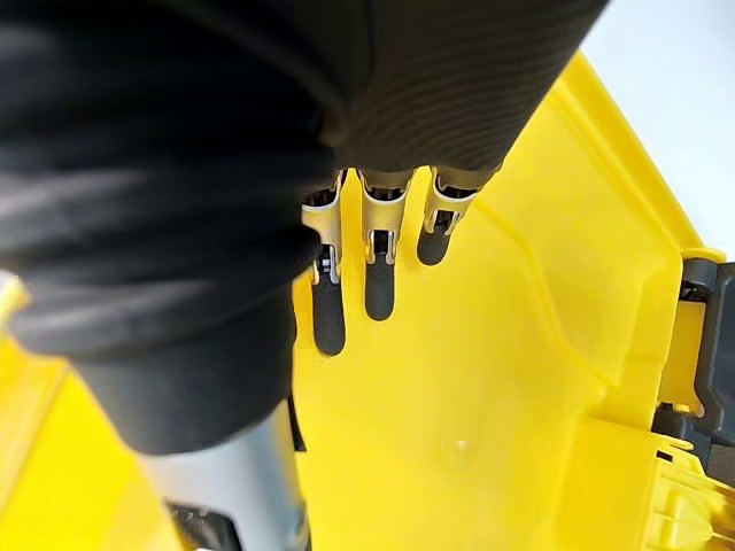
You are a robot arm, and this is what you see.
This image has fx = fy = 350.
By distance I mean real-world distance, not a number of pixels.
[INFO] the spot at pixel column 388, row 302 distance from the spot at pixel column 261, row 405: 11.6 cm
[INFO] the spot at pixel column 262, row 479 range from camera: 7.1 cm
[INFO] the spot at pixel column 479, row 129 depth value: 7.3 cm
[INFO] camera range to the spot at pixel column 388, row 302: 17.6 cm
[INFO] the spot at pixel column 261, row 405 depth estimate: 6.6 cm
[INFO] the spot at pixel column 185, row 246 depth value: 4.8 cm
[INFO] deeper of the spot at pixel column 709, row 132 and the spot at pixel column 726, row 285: The spot at pixel column 709, row 132
